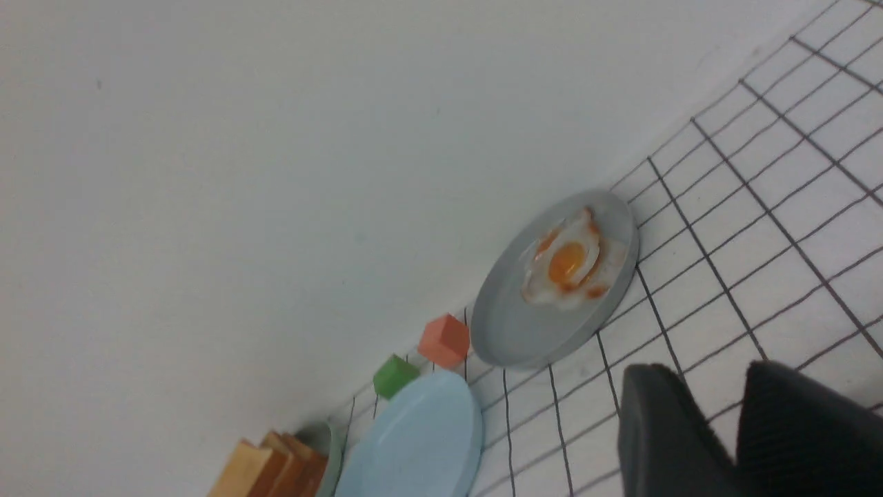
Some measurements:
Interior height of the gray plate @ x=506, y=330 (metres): 0.019
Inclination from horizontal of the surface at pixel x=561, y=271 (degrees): 15
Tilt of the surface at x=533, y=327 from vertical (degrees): 90
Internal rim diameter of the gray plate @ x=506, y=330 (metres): 0.170
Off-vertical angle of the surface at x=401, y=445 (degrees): 82
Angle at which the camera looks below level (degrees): 20
